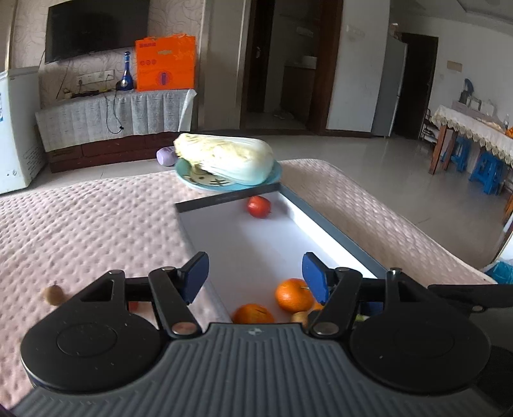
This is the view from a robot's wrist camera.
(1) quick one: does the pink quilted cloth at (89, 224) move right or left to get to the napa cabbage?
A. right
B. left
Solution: A
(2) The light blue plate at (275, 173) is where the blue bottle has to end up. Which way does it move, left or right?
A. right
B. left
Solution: A
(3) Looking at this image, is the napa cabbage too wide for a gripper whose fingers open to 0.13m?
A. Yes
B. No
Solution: B
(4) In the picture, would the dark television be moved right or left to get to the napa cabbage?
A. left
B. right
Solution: B
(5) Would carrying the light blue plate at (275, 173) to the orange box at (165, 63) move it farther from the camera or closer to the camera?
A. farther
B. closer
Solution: A
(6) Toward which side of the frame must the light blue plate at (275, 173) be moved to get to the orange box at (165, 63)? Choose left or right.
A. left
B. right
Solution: A
